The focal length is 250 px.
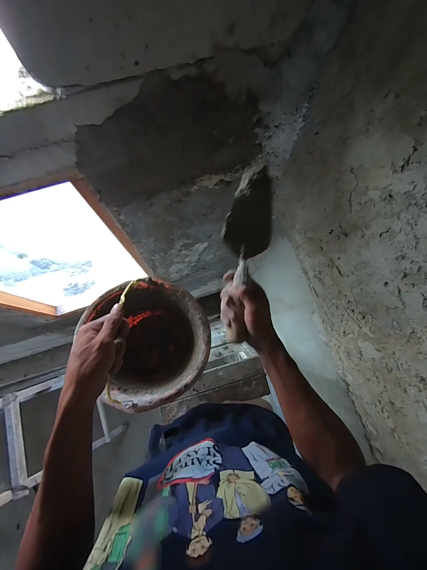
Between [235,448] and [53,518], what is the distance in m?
0.237

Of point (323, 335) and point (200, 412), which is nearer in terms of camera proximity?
point (200, 412)

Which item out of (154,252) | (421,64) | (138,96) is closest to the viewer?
(421,64)

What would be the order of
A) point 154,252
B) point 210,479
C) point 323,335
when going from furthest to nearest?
point 154,252
point 323,335
point 210,479

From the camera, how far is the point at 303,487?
26.4 centimetres

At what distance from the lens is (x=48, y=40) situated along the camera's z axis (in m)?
0.410

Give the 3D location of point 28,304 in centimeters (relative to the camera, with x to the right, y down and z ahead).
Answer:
(-106.5, 11.5, 142.2)

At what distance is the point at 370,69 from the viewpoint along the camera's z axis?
48.2 cm

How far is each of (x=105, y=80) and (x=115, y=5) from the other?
119mm

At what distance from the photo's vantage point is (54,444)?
0.291 meters

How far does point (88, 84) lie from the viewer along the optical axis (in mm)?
480

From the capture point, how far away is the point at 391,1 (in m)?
0.404

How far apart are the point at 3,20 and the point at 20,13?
2.8 centimetres

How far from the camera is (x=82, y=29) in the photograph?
40.8 cm

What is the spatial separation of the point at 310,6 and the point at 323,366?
3.617 ft

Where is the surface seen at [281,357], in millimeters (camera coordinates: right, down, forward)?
(111, 119, 403)

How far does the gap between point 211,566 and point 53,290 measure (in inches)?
67.54

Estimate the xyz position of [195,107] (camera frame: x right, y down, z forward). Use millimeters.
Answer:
(-44, -436, 607)

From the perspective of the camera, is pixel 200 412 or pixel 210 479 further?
pixel 200 412

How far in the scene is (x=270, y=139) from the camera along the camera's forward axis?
78.9 centimetres

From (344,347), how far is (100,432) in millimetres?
1956

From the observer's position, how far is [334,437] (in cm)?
37.2

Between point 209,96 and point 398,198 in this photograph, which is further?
point 209,96
